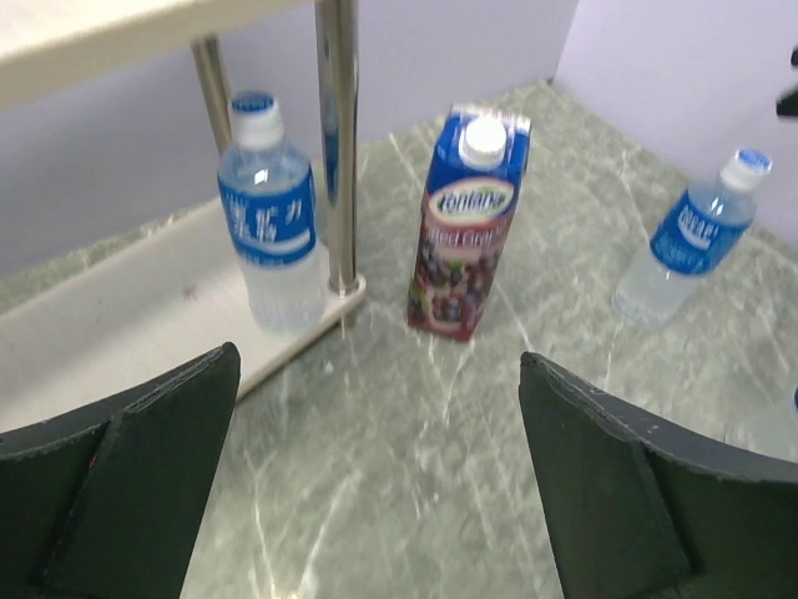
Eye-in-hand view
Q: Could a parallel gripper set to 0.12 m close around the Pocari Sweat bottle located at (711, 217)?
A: Yep
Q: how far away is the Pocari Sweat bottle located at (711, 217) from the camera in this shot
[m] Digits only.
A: 0.419
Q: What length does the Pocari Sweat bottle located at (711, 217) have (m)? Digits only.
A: 0.209
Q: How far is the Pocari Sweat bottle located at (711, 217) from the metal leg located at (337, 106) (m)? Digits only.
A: 0.333
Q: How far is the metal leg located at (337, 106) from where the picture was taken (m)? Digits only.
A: 0.309
